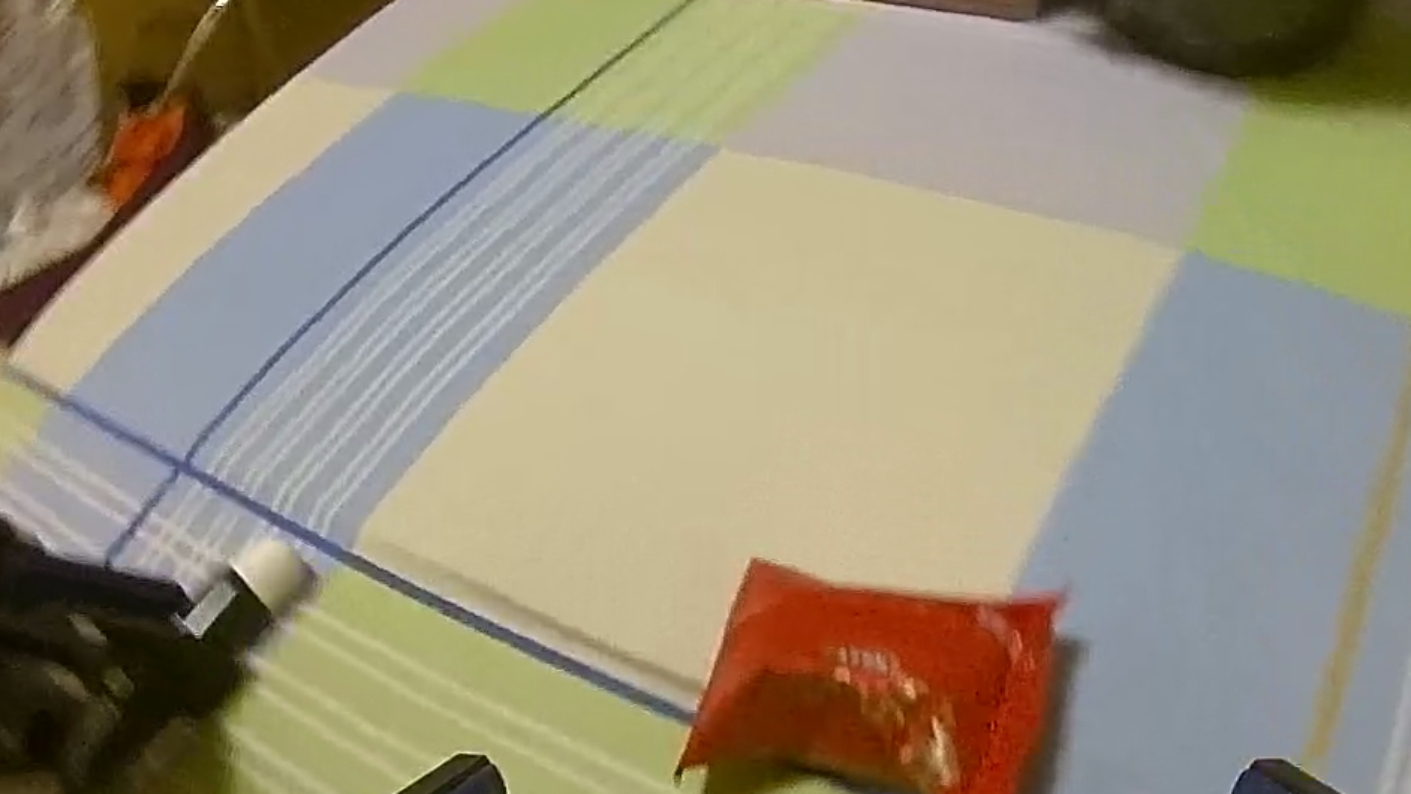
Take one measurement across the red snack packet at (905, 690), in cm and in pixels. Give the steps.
Real size ≈ 5.9 cm
Endpoints: (716, 655), (1044, 717)
Size in the image = √((1044 - 716)² + (717 - 655)²) = 334 px
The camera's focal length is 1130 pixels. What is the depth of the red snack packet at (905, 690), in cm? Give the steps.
Distance = focal length × real size / size in the image = 1130 × 5.9 / 334 = 20.0 cm
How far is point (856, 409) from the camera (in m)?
0.26
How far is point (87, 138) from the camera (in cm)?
80.6
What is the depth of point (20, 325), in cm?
74.4
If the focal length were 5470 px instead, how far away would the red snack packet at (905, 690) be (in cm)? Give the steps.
Distance = focal length × real size / size in the image = 5470 × 5.9 / 334 = 96.6 cm
